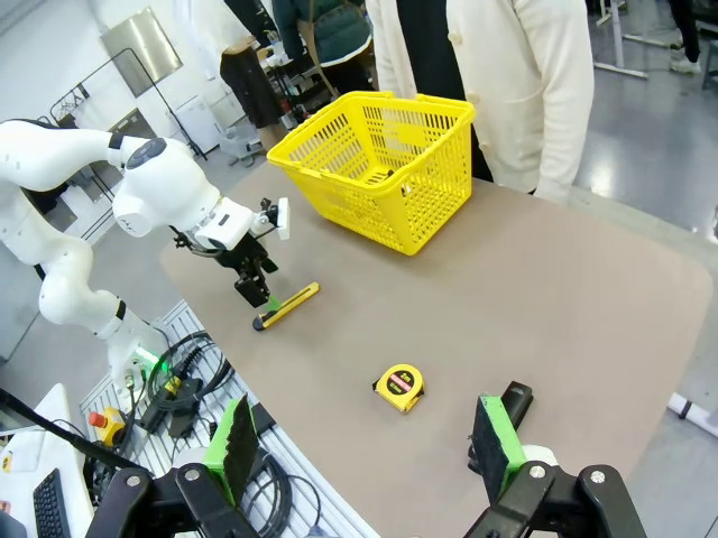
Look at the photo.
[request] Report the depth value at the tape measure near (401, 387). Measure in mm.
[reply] 532
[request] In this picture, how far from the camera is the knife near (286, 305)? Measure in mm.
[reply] 737
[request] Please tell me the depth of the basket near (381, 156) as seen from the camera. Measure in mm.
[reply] 891
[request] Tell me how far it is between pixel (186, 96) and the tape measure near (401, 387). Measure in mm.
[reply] 4470
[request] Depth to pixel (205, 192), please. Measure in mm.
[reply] 552
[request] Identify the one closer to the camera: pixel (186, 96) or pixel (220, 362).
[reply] pixel (220, 362)
